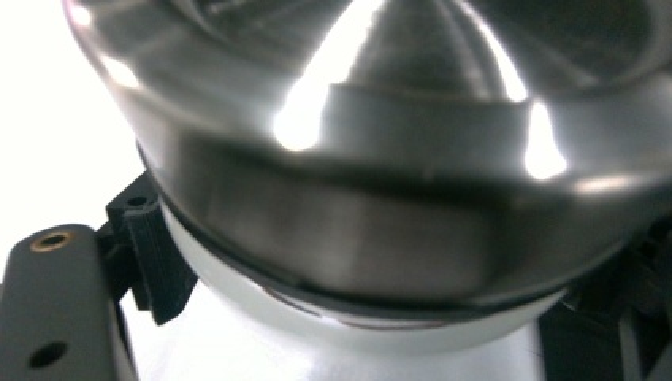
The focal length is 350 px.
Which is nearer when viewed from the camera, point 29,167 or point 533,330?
point 533,330

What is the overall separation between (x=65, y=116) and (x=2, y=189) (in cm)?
7.6

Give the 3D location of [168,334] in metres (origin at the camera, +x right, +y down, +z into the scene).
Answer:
(-0.092, 0.078, 0.187)

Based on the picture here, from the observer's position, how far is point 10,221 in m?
0.217

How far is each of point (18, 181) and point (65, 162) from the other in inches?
1.15

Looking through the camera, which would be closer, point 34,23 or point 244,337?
point 244,337

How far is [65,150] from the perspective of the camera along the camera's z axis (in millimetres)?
256

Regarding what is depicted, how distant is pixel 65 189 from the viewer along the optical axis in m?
0.233

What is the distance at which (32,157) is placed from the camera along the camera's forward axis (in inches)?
9.75

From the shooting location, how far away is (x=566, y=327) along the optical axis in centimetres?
20.5

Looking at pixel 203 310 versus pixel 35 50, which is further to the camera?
pixel 35 50

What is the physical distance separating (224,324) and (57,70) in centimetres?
29.2

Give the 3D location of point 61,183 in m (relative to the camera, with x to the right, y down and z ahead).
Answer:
(-0.190, -0.005, 0.236)

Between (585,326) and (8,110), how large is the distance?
0.446 m

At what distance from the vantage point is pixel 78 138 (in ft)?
0.864

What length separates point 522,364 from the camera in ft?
0.623

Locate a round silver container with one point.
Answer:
(381, 197)

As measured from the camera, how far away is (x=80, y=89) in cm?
29.8
